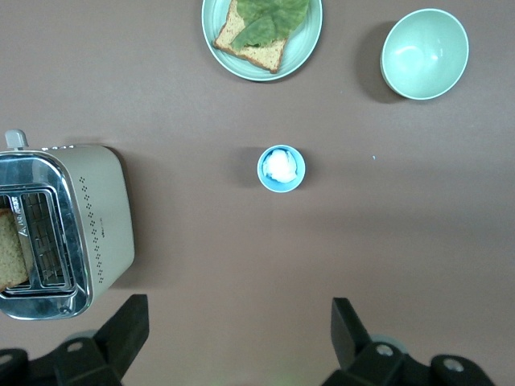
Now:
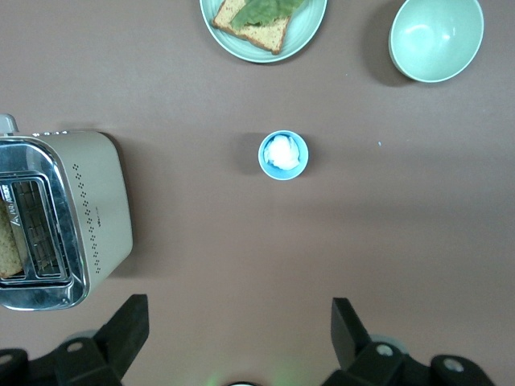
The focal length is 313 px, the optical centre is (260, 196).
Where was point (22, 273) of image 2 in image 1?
[28, 282]
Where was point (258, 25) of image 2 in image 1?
[257, 46]
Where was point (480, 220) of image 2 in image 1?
[473, 231]
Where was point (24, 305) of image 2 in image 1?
[28, 314]
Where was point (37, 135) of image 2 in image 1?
[46, 149]
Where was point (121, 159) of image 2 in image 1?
[125, 172]
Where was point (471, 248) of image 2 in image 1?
[465, 259]
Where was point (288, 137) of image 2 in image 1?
[286, 151]
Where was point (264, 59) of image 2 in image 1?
[263, 78]
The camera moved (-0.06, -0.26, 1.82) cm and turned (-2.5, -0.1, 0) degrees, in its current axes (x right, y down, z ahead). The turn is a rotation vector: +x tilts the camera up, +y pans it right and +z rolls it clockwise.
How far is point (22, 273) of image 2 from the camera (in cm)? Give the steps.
Match in image 1: (28, 282)
Lens distortion: small
Without the rotation = (28, 282) rotated by (2.5, 0.1, 0) degrees = (31, 267)
Disparity in x = 31 − 22 = 9 px, too small to triangulate
Estimated depth ≈ 44.8 cm
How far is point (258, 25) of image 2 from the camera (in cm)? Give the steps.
Match in image 1: (257, 46)
Lens distortion: small
Without the rotation = (257, 46) rotated by (2.5, 0.1, 0) degrees = (257, 29)
Disparity in y = 29 − 25 = 4 px, too small to triangulate
Estimated depth ≈ 48.9 cm
